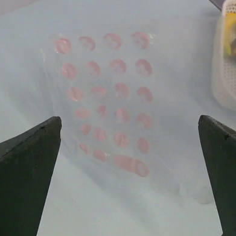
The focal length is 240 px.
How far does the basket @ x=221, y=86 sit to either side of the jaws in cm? 21.3 cm to the right
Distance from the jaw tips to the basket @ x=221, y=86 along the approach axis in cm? about 27.0 cm
